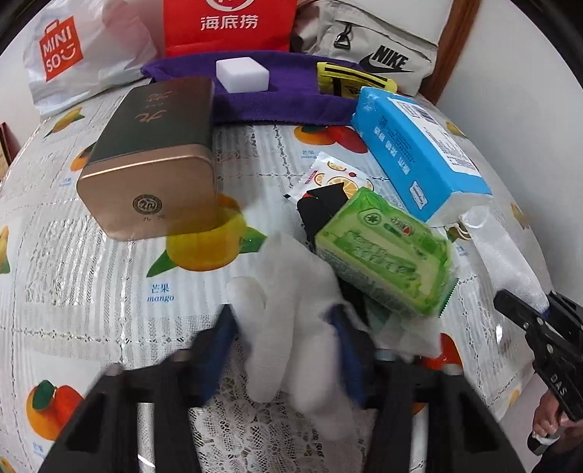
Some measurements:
> Which is further off, the point at (328, 101) or the point at (99, 332)?
The more distant is the point at (328, 101).
> What's the camera's distance to the point at (312, 364) in inches?
Roughly 3.4 inches.
> Now determine: the point at (340, 94) or the point at (293, 101), which is farther from the camera?
The farther one is the point at (340, 94).
> I want to know how far the point at (389, 213) is from the camera. (in inches)
It's roughly 5.1 inches from the lens.
> Estimate depth: the point at (102, 329). (in inches)
Depth: 3.8 inches.
> I'd like to know the distance between the point at (312, 364) and the point at (102, 329). (in inches)
It's about 4.7 inches.
> If you measured straight from the point at (99, 332) to the point at (293, 101) with a ruler, what would you get in inches?
Best guess: 9.8 inches.
